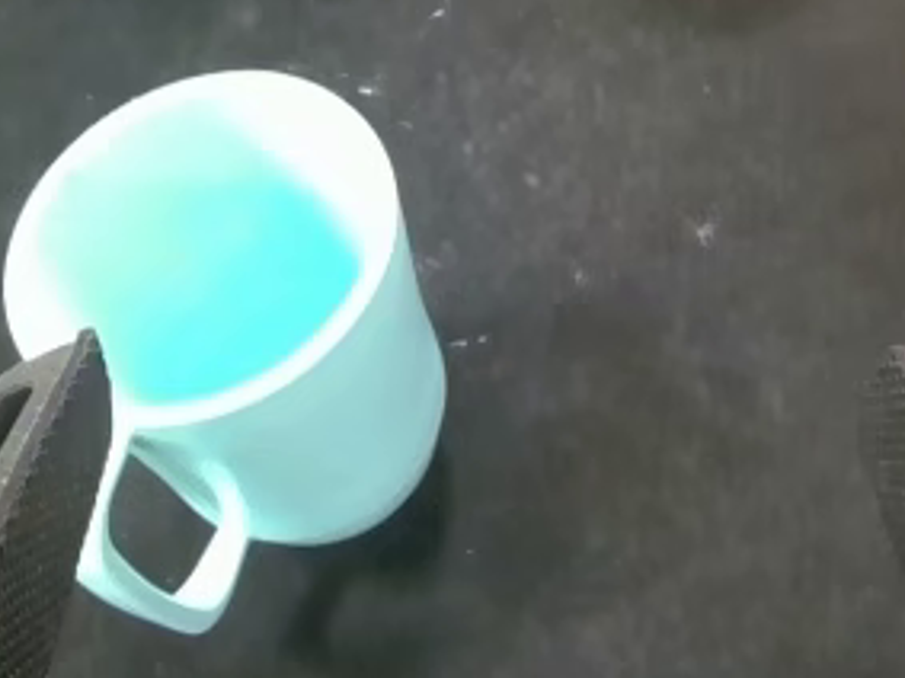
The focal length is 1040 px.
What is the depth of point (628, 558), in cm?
25.2
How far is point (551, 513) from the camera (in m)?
0.261
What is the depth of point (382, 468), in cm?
23.9
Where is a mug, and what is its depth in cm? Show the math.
Location: (212, 238)
Endpoints: (158, 90), (280, 541)
Apparent size = √((280 - 158)² + (541 - 90)²) = 467 px
Actual size ≈ 10.4 cm
Depth = focal length × actual size / apparent size = 1040 × 10.4 / 467 = 23.2 cm
